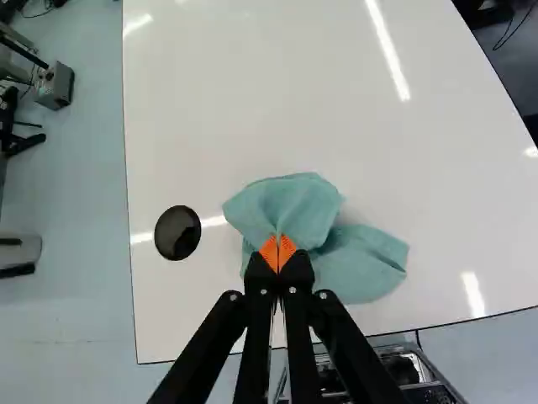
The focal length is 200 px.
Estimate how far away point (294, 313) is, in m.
0.113
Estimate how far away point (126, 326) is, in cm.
115.9
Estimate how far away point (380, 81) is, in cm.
28.9
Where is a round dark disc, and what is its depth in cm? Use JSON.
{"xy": [178, 231], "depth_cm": 31.1}
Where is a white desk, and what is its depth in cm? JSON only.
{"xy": [270, 109], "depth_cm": 31.7}
